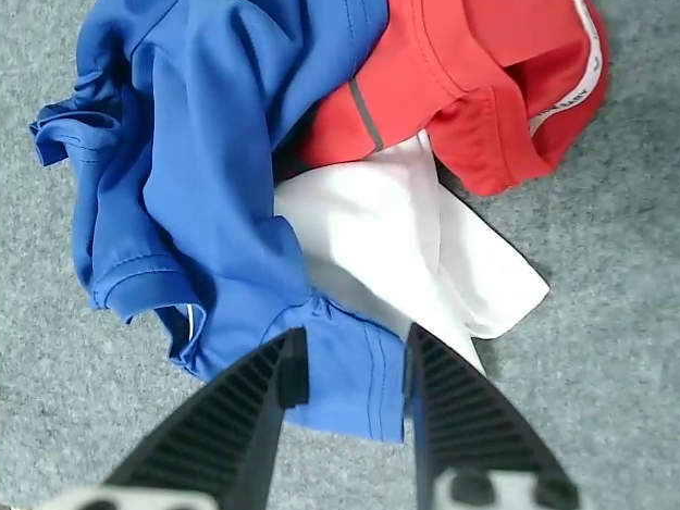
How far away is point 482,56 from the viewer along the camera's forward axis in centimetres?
19.2

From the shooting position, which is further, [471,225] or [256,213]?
[471,225]

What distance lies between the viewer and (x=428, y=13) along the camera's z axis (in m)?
0.200

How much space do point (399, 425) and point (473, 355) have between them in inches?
1.92

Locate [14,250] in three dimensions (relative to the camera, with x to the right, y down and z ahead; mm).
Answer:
(-232, -3, 351)

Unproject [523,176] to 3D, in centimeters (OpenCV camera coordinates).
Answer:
(8.6, -3.6, 23.0)

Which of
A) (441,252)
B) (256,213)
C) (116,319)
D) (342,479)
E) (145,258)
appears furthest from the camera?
(116,319)

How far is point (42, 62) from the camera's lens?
0.328 meters

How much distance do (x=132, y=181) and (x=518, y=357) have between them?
21.3 centimetres

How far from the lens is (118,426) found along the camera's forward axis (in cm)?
33.4

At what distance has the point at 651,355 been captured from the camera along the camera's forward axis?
0.233 meters

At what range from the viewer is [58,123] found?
0.853ft

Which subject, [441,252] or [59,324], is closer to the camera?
[441,252]

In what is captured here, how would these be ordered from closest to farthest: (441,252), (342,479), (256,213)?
(256,213) < (441,252) < (342,479)

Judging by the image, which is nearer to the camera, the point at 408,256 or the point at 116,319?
the point at 408,256

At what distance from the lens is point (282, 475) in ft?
0.983

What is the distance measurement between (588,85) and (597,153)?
4.5 cm

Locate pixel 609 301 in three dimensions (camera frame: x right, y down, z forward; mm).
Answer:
(129, 22, 237)

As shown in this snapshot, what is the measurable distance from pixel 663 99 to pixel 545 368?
13.7 centimetres

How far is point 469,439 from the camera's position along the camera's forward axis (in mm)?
88

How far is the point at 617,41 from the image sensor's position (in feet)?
0.746

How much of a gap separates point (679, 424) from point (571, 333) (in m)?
0.063

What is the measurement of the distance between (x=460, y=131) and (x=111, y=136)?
0.169m
